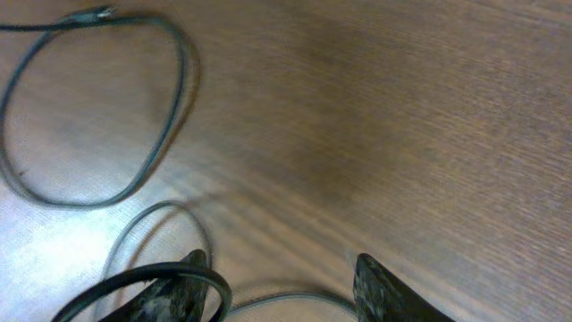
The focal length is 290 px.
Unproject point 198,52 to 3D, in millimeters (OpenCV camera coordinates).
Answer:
(-56, -72, 192)

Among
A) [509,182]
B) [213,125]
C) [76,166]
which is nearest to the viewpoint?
[509,182]

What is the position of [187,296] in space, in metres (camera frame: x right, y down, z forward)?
(-0.025, 0.036, 0.075)

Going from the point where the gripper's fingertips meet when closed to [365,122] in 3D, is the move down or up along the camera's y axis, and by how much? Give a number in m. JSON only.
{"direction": "up", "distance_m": 0.056}

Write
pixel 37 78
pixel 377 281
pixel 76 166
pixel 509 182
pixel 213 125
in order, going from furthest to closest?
pixel 37 78
pixel 76 166
pixel 213 125
pixel 509 182
pixel 377 281

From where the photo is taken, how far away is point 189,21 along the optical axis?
0.197m

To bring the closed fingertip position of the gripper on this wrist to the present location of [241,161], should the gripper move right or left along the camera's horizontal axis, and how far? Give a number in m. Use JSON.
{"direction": "left", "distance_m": 0.025}

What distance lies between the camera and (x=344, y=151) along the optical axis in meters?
0.159

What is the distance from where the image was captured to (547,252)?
13.0 centimetres

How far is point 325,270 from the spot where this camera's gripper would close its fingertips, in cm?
6.9

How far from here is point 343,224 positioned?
0.155 meters

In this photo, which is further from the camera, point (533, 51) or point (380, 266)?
point (533, 51)

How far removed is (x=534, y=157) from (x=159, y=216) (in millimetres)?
208

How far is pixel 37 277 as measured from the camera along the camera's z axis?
21.0cm

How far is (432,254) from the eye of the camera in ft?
0.466

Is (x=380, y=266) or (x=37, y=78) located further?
(x=37, y=78)

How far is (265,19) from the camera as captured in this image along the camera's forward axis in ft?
0.595

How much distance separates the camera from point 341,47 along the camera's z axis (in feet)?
0.544

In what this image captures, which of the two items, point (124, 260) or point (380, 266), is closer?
point (380, 266)

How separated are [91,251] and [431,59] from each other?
9.65 inches

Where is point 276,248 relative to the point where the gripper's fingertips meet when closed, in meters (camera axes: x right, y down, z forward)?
(-0.004, 0.015, 0.069)

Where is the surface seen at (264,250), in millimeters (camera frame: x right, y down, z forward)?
(-11, 52, 166)

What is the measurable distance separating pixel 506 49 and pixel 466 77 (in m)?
0.022

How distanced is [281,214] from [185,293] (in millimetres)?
95

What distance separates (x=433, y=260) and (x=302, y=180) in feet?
0.253

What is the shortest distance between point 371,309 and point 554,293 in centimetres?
11.0

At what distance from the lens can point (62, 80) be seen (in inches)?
8.83
